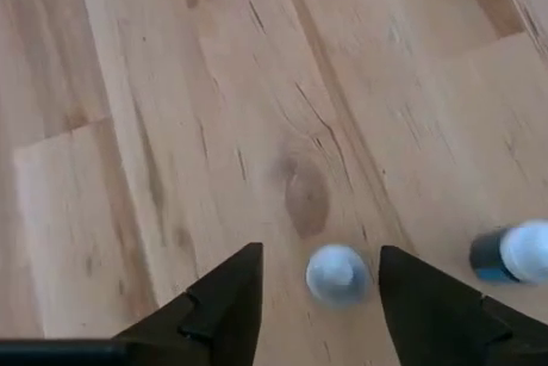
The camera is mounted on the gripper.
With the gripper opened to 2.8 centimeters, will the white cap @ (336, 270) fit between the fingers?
Yes
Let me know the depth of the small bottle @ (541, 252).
10.0 centimeters
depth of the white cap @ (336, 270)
9.6 centimeters
